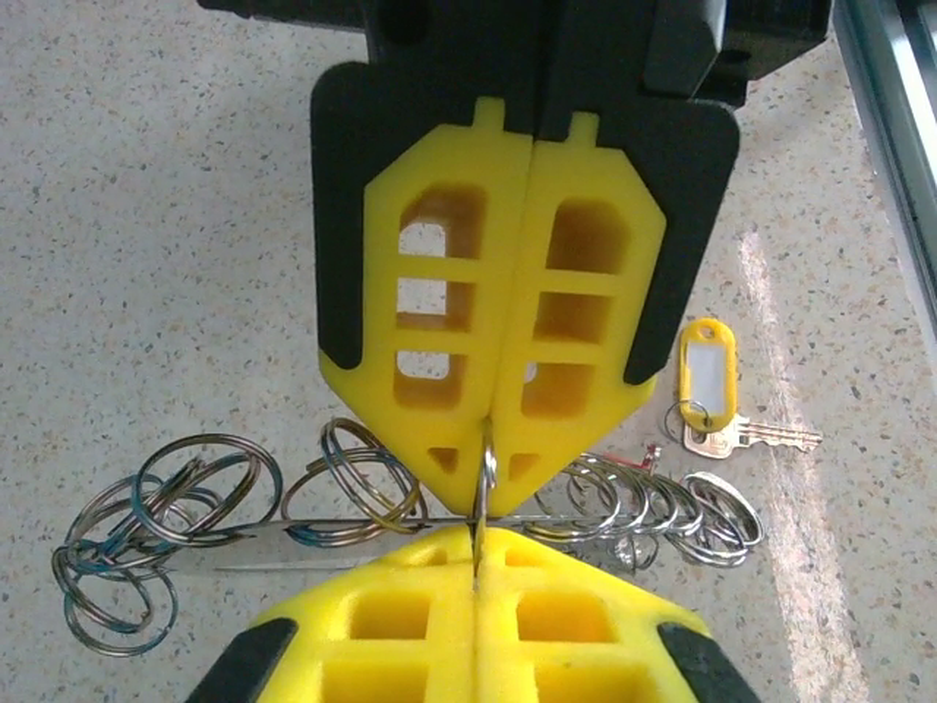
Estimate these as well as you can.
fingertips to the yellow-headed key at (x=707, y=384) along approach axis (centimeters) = 14
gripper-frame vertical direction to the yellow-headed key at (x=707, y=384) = down
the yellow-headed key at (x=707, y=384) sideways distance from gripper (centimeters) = right: 10
